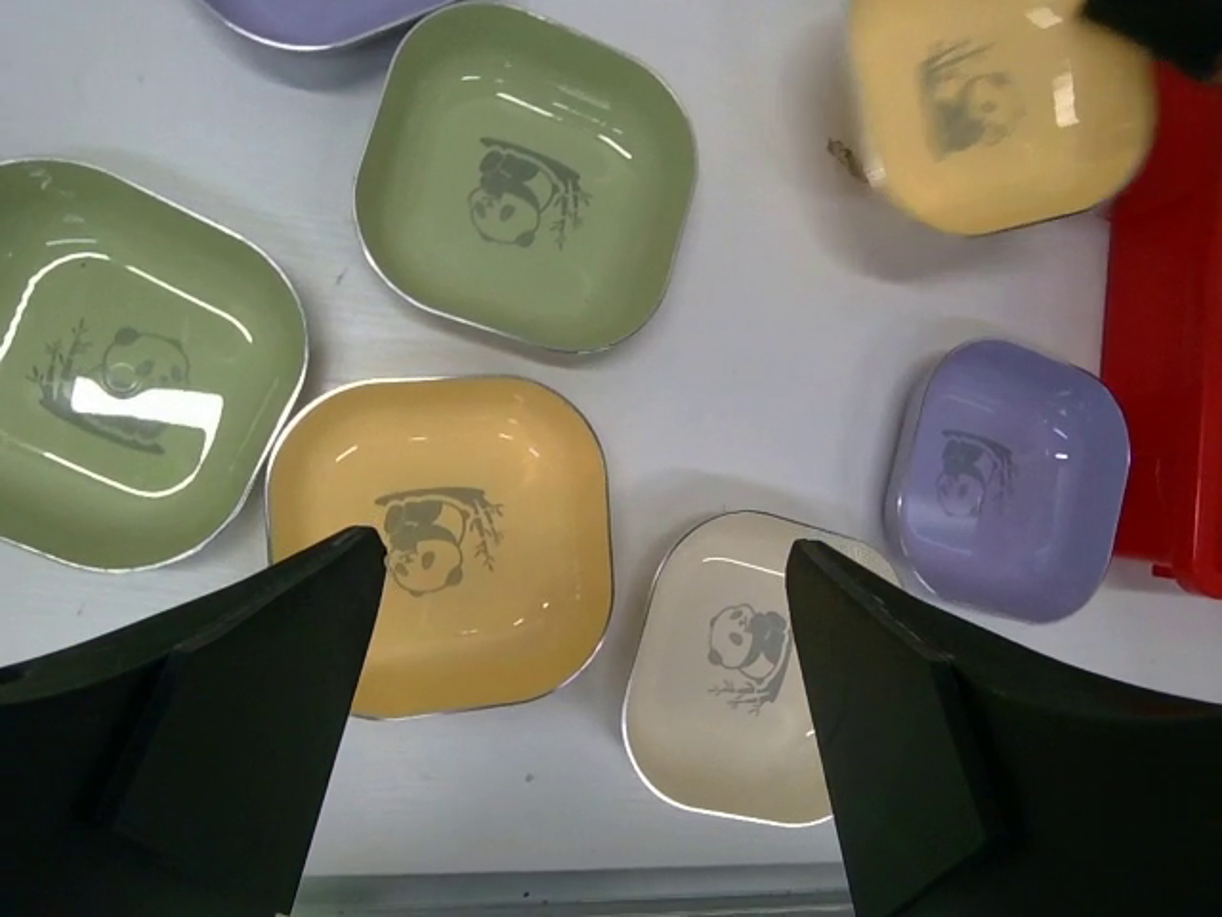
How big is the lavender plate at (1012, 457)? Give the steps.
Physical size ≈ 14.2 cm
Edge pixels: (978, 606), (1040, 356)
Apparent size = √((1040 - 978)² + (606 - 356)²) = 258 px
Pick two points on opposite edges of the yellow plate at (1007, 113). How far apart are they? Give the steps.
Physical size ≈ 13.4 cm
Edge pixels: (862, 117), (1154, 117)
Apparent size = 1154 - 862 = 292 px
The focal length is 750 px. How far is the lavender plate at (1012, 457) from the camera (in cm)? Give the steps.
Distance from the camera = focal length × physical size / apparent size = 750 × 14.2 / 258 = 41.3 cm
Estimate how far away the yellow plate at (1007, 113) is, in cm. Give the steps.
Distance from the camera = focal length × physical size / apparent size = 750 × 13.4 / 292 = 34.4 cm
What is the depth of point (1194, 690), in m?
0.476
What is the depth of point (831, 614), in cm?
11.9
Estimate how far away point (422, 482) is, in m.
0.346
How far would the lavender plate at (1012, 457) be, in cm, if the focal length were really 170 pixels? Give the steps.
Distance from the camera = focal length × physical size / apparent size = 170 × 14.2 / 258 = 9.4 cm
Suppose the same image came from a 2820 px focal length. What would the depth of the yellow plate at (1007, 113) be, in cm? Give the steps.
Distance from the camera = focal length × physical size / apparent size = 2820 × 13.4 / 292 = 129.4 cm
